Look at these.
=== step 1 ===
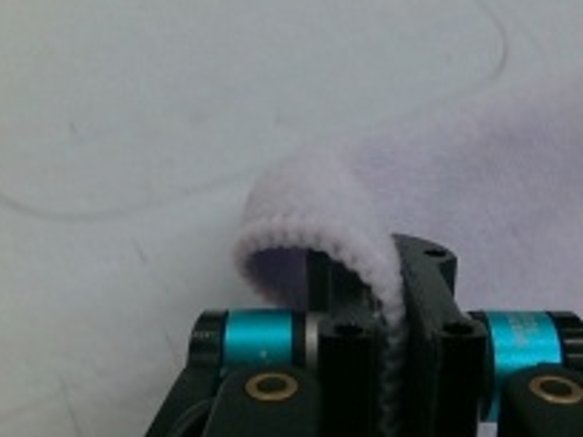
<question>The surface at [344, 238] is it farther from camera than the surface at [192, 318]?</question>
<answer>no</answer>
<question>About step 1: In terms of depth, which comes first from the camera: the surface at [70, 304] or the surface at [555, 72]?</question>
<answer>the surface at [70, 304]</answer>
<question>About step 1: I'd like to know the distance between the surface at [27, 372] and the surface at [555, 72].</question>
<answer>15.1 centimeters</answer>
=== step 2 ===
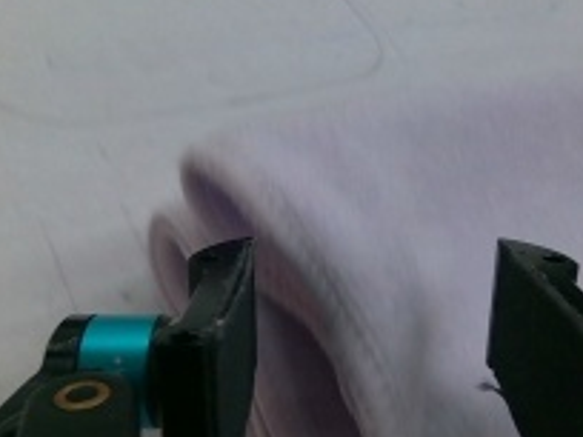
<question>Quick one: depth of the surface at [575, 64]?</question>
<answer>27.6 centimeters</answer>
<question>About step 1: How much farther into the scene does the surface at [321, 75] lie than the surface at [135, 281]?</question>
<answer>4.1 centimeters</answer>
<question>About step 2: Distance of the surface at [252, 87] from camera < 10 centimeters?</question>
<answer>no</answer>
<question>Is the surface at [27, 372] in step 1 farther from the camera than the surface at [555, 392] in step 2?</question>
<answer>yes</answer>
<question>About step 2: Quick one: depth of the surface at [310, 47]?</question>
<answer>23.1 centimeters</answer>
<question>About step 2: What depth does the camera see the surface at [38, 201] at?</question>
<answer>15.7 centimeters</answer>
